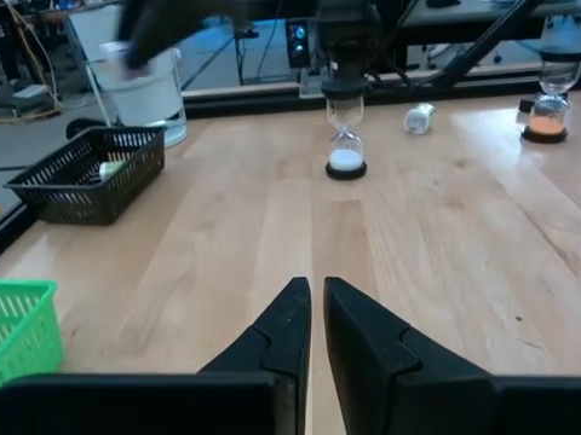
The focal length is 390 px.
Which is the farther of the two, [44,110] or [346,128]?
[44,110]

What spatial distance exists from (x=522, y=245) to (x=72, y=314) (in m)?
0.355

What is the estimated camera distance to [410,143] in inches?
19.38

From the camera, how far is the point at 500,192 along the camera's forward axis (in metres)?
0.383

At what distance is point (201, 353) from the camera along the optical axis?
25.3 centimetres

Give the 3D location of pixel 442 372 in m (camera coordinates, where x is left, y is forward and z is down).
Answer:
(-0.022, 0.058, 0.023)

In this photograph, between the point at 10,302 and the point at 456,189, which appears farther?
the point at 456,189

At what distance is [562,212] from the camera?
349 millimetres

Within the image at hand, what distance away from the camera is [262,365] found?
0.060 metres

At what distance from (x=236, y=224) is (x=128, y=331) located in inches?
5.62

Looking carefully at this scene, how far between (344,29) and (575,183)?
0.267 metres

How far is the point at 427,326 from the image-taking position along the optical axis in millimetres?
257

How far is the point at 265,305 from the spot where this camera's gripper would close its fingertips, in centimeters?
18.2

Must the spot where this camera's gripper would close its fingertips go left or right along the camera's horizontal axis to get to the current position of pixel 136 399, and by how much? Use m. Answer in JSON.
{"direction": "left", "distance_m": 0.020}

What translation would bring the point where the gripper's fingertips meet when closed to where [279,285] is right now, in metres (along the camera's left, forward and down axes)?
(0.015, 0.191, 0.032)

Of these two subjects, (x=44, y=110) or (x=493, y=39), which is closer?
(x=493, y=39)

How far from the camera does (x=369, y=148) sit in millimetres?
493

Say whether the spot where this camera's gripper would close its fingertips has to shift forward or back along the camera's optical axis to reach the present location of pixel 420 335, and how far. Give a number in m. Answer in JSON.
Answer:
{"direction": "back", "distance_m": 0.038}

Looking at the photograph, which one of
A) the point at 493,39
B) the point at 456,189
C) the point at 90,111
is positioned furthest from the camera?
the point at 90,111

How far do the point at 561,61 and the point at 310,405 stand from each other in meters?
0.446

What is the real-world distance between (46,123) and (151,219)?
3.492 metres

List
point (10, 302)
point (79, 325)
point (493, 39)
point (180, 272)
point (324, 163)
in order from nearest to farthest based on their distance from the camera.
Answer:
point (10, 302)
point (79, 325)
point (180, 272)
point (324, 163)
point (493, 39)

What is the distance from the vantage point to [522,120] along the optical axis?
0.522 metres

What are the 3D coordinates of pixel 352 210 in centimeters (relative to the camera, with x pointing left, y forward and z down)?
(-5.9, 37.8, -0.6)

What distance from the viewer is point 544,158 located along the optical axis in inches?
17.04

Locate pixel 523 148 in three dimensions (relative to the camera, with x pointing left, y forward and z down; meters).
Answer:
(-0.266, 0.456, -0.080)

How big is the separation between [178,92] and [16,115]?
3559 mm
